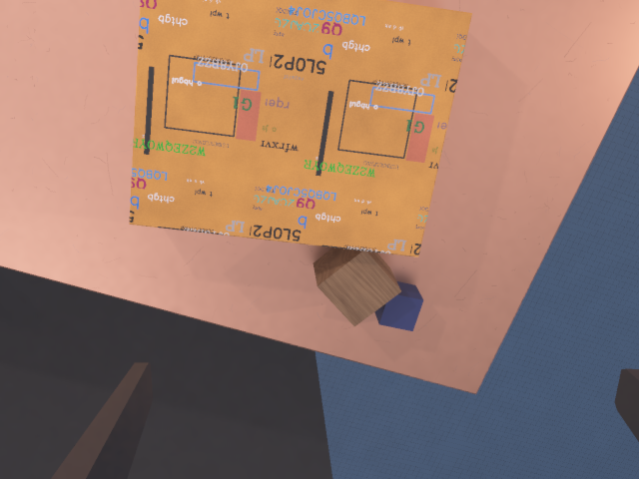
From the lens, the box at x=294, y=119 is about three hundred ninety-seven millimetres away.
From the lens, the block at x=355, y=281 is about four hundred fifty-six millimetres away.
The camera is separated from the point at x=514, y=1 by four hundred forty millimetres.
From the lens, the cube at x=401, y=308 is about four hundred eighty-five millimetres away.
